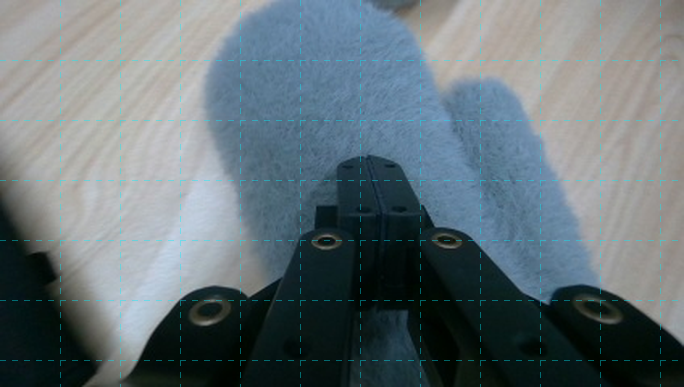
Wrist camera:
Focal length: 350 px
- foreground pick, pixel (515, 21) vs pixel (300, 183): Pixel (300, 183).
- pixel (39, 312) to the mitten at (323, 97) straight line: 114 millimetres.
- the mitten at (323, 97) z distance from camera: 136 millimetres.
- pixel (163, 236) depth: 124 millimetres.
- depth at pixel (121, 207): 126 millimetres.
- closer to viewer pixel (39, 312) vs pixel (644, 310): Pixel (39, 312).
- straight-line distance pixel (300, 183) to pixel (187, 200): 43 millimetres.
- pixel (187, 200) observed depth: 128 millimetres.
